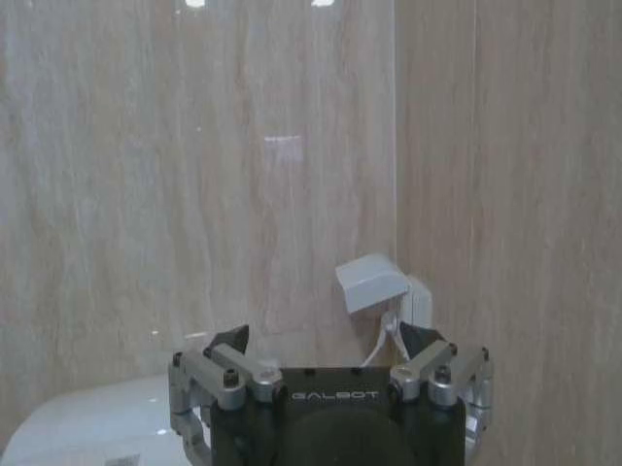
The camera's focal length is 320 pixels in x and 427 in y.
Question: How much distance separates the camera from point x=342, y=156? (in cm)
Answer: The depth is 63.6 cm.

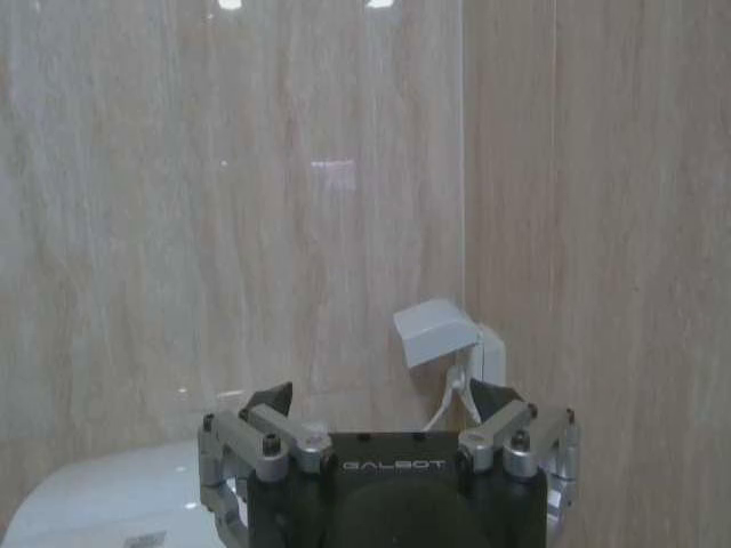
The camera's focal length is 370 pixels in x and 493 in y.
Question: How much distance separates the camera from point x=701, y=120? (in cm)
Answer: The depth is 25.7 cm.

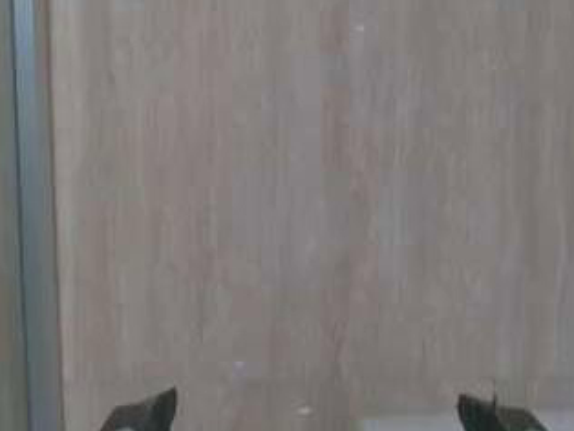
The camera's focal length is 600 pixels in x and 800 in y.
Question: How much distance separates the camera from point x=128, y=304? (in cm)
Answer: The depth is 77.3 cm.

